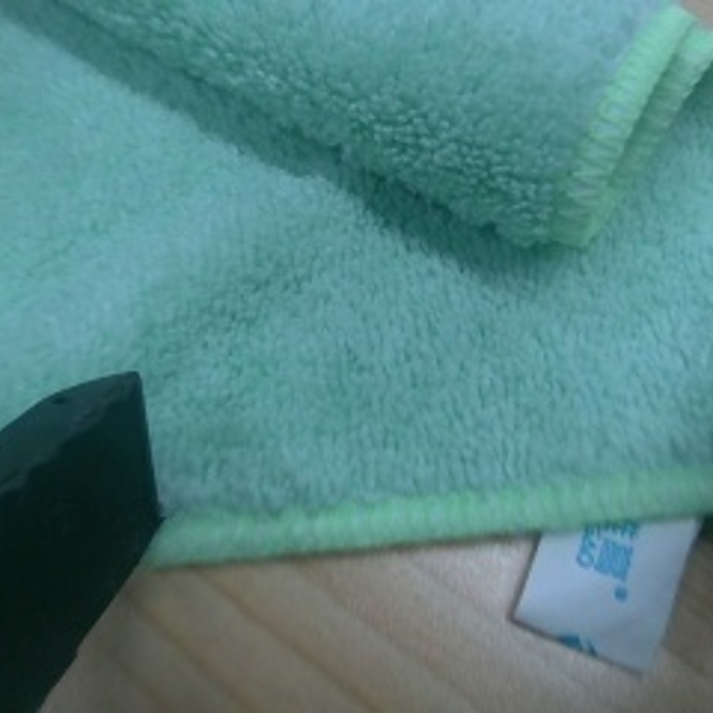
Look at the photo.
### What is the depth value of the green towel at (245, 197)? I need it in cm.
The depth is 10.9 cm.

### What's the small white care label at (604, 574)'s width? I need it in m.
The small white care label at (604, 574): about 0.023 m.

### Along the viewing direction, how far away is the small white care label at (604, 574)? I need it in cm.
Approximately 9.8 cm.

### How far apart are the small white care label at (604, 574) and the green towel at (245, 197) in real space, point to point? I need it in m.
They're about 0.084 m apart.

